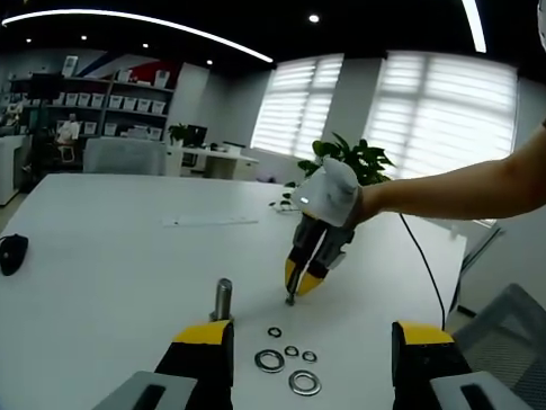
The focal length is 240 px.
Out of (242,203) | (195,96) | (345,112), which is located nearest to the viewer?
(242,203)

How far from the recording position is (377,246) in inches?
31.41

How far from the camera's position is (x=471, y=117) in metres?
1.521

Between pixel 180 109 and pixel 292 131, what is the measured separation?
1.874 m

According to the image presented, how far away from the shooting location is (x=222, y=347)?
0.277 feet

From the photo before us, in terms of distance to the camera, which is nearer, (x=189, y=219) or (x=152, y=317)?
(x=152, y=317)

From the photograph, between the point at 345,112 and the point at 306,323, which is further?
the point at 345,112

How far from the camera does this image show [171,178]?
3.710 ft

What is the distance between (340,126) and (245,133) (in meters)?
1.939

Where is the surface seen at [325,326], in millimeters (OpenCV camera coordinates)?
(76, 182, 319)

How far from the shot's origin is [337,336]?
0.980ft

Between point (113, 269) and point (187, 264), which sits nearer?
point (113, 269)

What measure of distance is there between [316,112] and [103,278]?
315.6cm

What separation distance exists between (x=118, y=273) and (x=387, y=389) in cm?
42.2

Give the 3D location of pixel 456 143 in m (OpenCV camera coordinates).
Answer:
(1.641, -0.606, 1.652)

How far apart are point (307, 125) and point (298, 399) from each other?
3.239 m

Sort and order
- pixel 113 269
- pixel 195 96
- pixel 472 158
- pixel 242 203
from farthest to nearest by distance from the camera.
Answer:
pixel 195 96 → pixel 472 158 → pixel 242 203 → pixel 113 269

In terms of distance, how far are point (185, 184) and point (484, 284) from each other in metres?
2.335

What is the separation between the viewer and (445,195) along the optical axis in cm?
25.9

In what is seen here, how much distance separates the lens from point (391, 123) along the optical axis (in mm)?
2165

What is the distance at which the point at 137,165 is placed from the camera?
1204 mm

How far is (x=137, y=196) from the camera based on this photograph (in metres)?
0.717

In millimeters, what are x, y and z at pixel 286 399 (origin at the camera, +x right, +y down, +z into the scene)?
(6, 196, 183)
